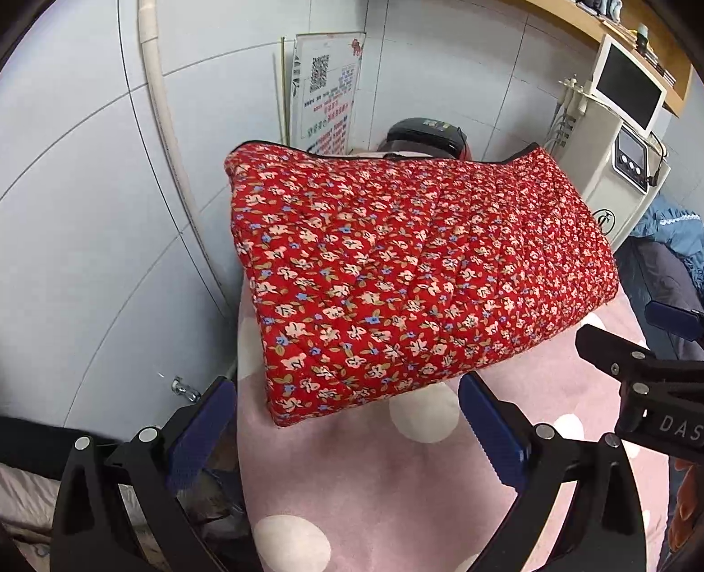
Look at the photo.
Looking through the camera, the surface at (289, 296) is about 22.2 cm away.
The camera's distance to the surface at (170, 305) comes out to 53.5 cm.
The Euclidean distance from the surface at (289, 296) to the surface at (522, 159) measures 47.3 cm.
Of the two, the surface at (545, 366) and the surface at (262, 425), the one nearest the camera is the surface at (262, 425).
